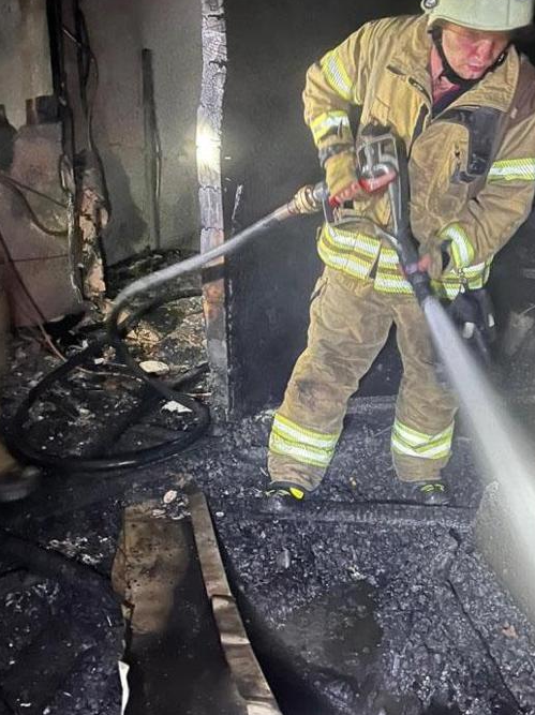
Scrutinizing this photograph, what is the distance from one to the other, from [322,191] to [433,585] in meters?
1.74

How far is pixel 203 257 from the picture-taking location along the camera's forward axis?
3.87 m

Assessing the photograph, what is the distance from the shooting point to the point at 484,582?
3454 mm

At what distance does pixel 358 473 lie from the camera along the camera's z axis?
4195mm

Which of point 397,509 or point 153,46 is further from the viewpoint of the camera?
point 153,46

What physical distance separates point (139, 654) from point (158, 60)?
5305 mm

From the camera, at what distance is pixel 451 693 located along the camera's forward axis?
9.93ft

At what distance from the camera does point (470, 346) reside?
3.45m

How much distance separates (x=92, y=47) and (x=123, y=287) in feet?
6.34

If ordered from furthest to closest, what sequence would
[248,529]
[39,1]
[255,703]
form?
[39,1], [248,529], [255,703]

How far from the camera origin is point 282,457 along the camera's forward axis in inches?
153

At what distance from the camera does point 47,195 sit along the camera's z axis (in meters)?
5.50

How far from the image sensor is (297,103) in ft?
13.8

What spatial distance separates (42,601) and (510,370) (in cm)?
313

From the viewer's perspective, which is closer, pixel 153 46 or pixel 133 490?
pixel 133 490

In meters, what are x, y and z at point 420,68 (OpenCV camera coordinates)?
(0.63, -1.18, 3.13)

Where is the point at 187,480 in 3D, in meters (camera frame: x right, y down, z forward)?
(-0.41, 0.62, 4.12)

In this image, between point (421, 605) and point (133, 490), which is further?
point (133, 490)

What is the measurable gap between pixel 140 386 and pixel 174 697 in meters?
2.63

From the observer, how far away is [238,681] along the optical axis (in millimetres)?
2757

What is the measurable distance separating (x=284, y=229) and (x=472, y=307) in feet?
4.66

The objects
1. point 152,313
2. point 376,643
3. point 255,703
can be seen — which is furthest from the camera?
point 152,313

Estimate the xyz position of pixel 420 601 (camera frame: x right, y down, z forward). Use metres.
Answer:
(0.64, 1.01, 3.39)
